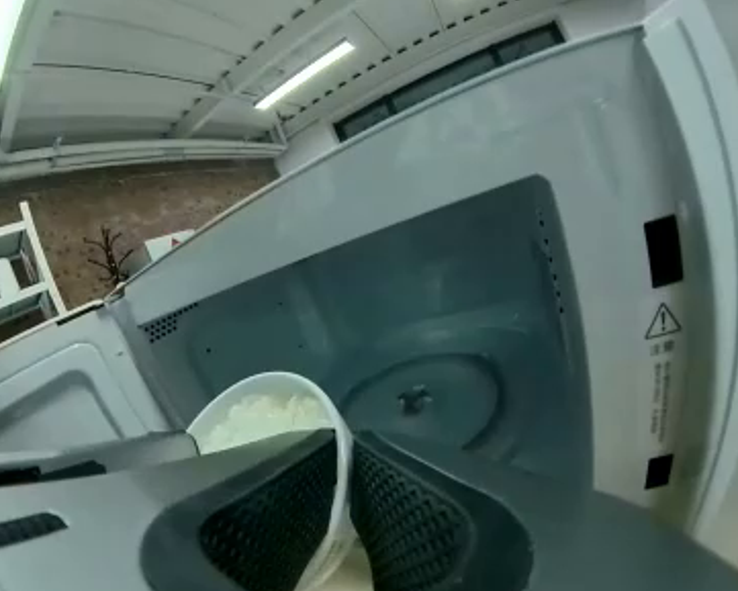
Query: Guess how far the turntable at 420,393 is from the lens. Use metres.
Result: 0.300 metres
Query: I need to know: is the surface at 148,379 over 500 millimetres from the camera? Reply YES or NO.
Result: NO
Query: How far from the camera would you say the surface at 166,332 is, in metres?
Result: 0.232 metres
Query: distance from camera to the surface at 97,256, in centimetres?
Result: 216.0 centimetres
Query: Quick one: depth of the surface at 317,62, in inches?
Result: 94.6 inches
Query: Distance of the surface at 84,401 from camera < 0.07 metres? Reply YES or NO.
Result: NO
